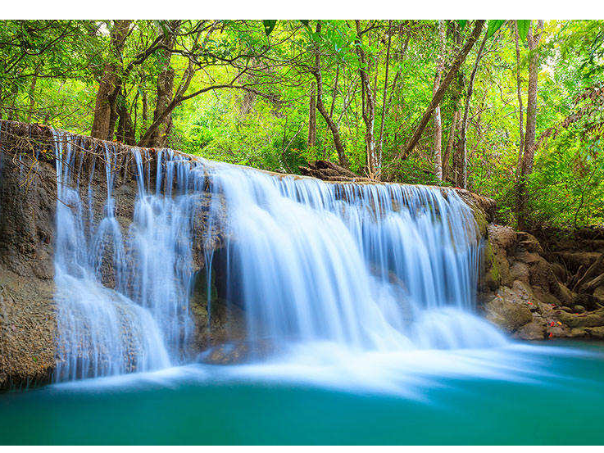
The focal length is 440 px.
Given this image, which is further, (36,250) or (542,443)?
(36,250)

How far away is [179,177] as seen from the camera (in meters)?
4.68

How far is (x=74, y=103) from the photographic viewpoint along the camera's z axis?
23.5ft

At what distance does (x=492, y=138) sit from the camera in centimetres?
1143

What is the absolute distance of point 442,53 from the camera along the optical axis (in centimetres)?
741

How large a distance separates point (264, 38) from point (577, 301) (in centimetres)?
579

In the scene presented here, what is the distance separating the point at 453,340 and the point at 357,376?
1.90 m

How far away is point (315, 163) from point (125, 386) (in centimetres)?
507

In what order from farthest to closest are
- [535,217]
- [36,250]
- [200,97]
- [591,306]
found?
[200,97], [535,217], [591,306], [36,250]

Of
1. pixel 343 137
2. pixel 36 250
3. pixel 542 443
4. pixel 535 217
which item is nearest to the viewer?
pixel 542 443

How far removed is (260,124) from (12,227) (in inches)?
342

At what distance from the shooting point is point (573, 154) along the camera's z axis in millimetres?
7399

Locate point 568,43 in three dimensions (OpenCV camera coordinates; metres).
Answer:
(2.82, -1.94, 4.68)

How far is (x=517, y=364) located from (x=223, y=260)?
3071 mm

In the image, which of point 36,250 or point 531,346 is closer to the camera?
point 36,250

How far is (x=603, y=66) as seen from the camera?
4451mm

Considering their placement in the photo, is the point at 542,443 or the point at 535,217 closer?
the point at 542,443

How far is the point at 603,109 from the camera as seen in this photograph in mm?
3993

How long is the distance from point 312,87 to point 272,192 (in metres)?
4.35

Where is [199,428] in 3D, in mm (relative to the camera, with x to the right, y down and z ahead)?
(-613, 1207, 2623)

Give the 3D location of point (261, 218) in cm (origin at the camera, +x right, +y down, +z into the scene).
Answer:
(-44, -9, 486)

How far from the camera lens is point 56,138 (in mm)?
4010

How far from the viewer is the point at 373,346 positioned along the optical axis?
181 inches
